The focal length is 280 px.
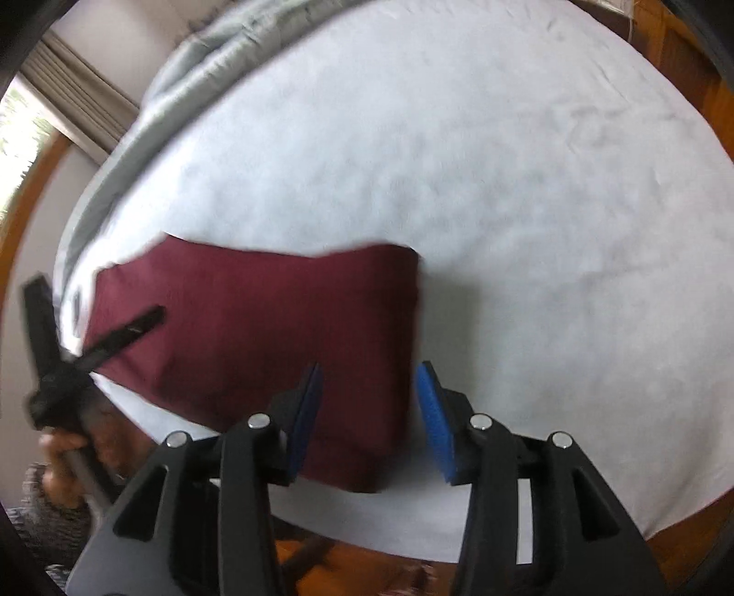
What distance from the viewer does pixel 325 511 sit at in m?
0.180

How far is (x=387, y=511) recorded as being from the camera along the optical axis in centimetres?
16.9

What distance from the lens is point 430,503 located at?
6.38 inches

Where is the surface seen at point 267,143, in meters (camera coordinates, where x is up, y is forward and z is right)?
(0.248, 0.368, -0.155)

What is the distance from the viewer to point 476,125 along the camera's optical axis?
0.250 metres

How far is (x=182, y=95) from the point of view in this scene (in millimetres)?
489

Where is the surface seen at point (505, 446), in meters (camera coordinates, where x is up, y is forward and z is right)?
(-0.040, 0.064, 0.039)

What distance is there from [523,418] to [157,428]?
0.427 m

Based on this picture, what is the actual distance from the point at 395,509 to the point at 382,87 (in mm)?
505

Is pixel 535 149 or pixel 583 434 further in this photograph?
pixel 535 149

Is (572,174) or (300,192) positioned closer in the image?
(572,174)

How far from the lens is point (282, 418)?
0.081m

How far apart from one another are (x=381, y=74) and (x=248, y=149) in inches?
10.09

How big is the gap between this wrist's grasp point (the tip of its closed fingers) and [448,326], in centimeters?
9.0

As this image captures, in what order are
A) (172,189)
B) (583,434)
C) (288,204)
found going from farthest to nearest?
1. (172,189)
2. (288,204)
3. (583,434)

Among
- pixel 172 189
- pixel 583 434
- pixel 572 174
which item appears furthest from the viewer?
pixel 172 189

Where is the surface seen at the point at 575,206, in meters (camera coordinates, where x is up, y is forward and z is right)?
(0.089, 0.195, 0.191)

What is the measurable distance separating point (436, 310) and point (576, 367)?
0.119 meters

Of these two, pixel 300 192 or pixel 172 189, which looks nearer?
pixel 300 192

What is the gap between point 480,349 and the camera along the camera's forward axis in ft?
0.611

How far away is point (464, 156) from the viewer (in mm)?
236

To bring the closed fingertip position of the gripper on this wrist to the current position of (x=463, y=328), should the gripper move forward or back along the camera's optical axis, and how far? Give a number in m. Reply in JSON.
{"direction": "forward", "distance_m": 0.064}

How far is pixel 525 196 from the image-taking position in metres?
0.212

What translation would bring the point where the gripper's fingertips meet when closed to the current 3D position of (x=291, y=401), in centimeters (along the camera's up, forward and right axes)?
(0.2, -3.9, -2.7)

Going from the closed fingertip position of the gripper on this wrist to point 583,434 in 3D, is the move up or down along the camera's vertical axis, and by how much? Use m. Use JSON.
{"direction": "down", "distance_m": 0.061}

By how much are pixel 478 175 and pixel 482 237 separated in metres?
0.068

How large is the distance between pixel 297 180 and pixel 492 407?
11.85 inches
